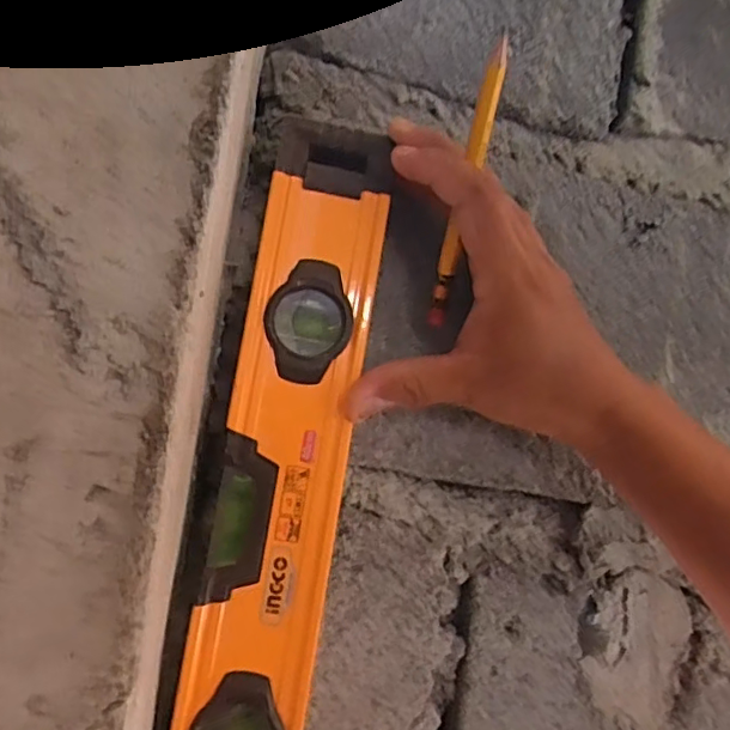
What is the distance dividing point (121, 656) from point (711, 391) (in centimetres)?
34.9

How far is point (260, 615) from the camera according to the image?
318 millimetres

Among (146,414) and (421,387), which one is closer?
(146,414)

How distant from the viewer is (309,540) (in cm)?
32.4

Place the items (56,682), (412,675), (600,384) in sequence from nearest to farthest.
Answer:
(56,682), (600,384), (412,675)

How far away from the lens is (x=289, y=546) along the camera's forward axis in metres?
0.32

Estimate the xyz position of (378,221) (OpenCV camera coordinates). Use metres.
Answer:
(0.007, -0.072, 0.340)

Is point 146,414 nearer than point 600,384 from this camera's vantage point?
Yes

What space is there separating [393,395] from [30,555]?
0.18 metres

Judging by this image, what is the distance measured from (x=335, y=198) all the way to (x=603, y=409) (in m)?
0.17

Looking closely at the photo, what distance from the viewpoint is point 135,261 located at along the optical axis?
0.20 meters

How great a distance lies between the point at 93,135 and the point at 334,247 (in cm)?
15.2

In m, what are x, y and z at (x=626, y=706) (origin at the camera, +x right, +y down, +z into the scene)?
(0.144, 0.188, 0.373)

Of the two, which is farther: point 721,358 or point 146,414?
point 721,358

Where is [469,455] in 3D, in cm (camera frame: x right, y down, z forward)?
(5.7, 4.9, 37.0)

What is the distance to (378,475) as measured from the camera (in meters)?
0.36

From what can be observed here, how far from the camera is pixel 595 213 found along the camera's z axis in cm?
39.6

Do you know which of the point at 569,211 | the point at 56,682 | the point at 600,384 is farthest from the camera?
the point at 569,211

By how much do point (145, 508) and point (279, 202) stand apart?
0.19 meters

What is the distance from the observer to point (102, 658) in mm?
190

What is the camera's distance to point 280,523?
32.4 cm

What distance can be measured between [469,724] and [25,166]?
334 mm

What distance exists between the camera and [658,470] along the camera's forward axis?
30.1 centimetres
